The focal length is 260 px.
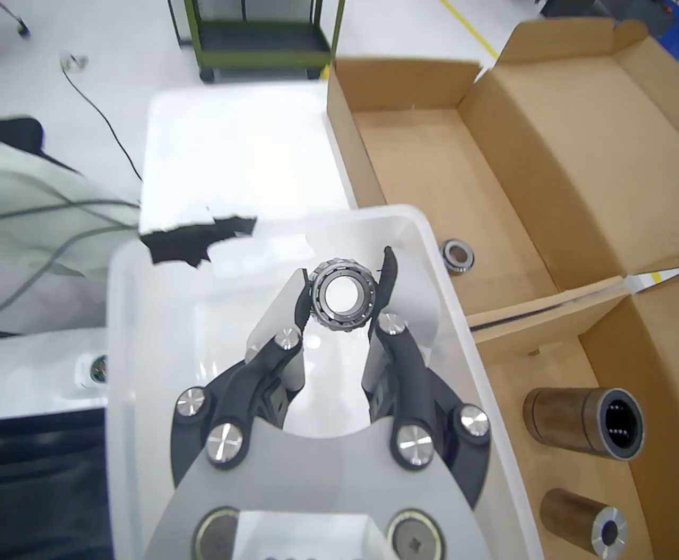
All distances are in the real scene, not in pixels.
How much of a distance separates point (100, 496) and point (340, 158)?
2.184ft

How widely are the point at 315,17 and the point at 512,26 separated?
1.826 meters

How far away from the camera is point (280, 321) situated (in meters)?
0.095

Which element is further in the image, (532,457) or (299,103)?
(299,103)

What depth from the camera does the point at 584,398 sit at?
17.3 cm

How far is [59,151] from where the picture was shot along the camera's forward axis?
899mm

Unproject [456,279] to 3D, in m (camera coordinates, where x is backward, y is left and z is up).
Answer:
(-0.260, -0.129, -0.011)

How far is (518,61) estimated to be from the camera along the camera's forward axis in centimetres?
31.0

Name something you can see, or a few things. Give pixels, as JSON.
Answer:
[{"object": "clear plastic bin", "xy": [123, 329]}, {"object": "steel roller bearing", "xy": [342, 308]}]

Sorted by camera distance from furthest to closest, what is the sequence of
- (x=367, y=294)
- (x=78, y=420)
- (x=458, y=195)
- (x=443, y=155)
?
(x=78, y=420), (x=443, y=155), (x=458, y=195), (x=367, y=294)

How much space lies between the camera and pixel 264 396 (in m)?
0.075

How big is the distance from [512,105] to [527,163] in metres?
0.076

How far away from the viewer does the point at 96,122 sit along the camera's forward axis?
98.1 centimetres

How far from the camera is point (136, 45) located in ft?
3.948

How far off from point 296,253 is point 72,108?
4.958ft

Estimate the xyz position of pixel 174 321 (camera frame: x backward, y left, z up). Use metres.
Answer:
(-0.217, 0.137, -0.045)

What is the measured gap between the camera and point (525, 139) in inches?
11.26

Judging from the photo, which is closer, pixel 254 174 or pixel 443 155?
pixel 254 174
